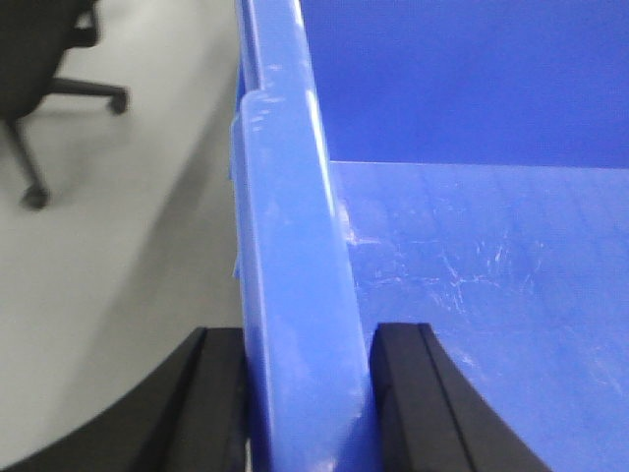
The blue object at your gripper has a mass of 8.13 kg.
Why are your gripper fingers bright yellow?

They aren't yellow; they're black.

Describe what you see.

A large blue object with a scuffed flat surface and a raised edge is between my dark gripper fingers, with a pale grey floor and part of a dark wheeled base behind it.

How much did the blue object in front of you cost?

I can't tell its price from the photo.

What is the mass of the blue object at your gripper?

8.13 kg

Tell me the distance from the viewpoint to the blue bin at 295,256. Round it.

4 in

